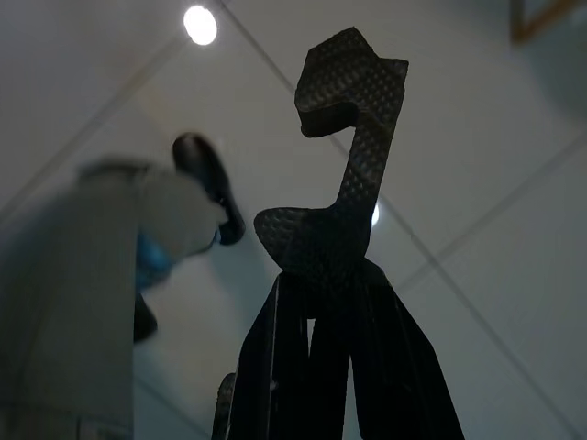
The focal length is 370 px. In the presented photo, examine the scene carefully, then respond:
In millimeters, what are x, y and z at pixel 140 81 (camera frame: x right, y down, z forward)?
(-243, -209, 578)

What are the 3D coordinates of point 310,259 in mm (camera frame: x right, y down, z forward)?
(4, 11, 88)

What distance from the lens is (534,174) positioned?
667 mm

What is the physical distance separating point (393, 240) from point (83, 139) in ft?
1.77

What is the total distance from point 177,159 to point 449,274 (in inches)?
20.25

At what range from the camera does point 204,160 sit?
57.9cm

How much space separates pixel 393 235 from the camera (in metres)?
0.66

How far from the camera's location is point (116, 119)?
58.3 cm

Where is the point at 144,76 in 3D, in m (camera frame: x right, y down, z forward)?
(-0.237, -0.216, 0.577)

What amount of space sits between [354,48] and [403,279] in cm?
60.4

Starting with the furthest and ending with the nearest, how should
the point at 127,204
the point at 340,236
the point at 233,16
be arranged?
the point at 233,16 > the point at 127,204 > the point at 340,236

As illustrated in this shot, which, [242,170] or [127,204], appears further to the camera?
[242,170]

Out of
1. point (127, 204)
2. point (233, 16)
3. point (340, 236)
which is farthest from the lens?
point (233, 16)

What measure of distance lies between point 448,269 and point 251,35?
525 millimetres

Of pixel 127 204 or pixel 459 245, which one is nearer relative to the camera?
pixel 127 204

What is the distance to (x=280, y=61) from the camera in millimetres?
588

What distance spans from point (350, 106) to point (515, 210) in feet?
2.20

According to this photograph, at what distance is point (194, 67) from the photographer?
1.903 feet

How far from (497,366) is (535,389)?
9.8cm

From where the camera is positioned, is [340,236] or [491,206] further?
[491,206]

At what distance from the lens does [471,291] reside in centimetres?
67.9

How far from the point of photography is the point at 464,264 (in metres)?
0.67

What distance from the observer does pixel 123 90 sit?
1.897ft
